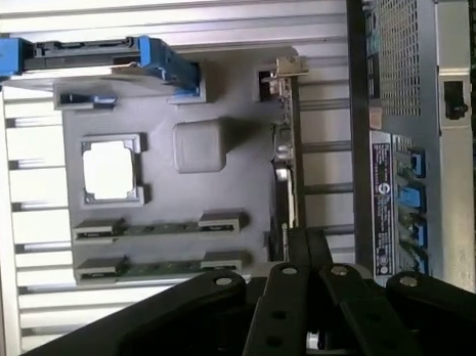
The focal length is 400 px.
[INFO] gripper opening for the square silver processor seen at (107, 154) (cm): 5
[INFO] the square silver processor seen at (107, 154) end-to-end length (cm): 6
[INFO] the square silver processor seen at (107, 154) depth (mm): 355
